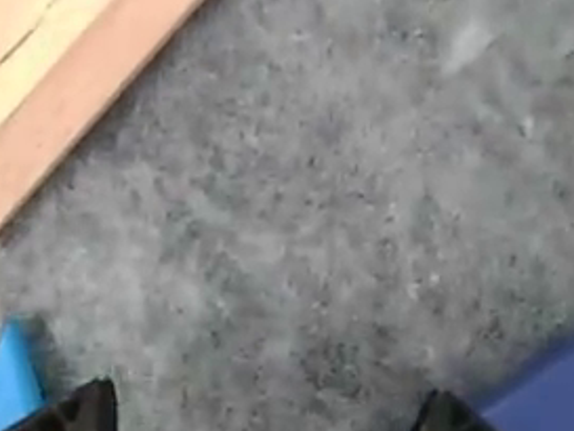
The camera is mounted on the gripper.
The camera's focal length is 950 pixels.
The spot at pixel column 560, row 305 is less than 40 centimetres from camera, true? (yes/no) Yes.
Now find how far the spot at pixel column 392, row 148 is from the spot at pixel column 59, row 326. 6 centimetres.
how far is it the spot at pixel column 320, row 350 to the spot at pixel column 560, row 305 4 centimetres.
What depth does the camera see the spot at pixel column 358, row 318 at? 16 centimetres.
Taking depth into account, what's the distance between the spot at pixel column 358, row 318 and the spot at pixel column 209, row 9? 6 centimetres.
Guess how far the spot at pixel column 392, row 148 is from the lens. 16 centimetres.
